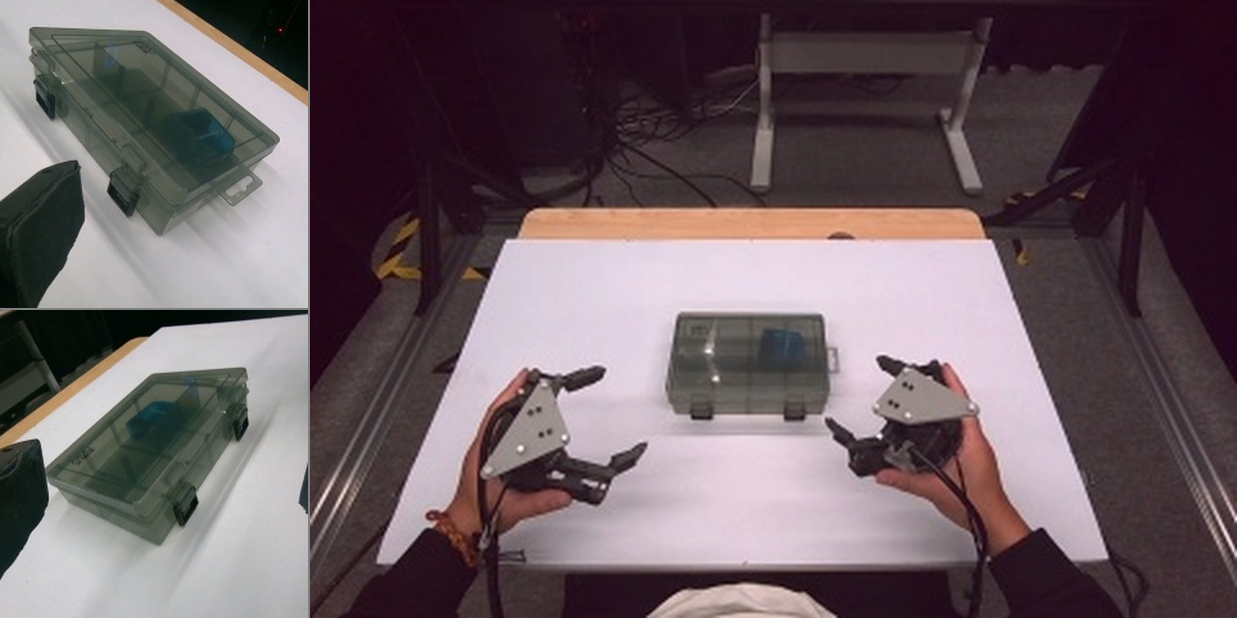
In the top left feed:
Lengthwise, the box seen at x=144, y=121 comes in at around 217 mm.
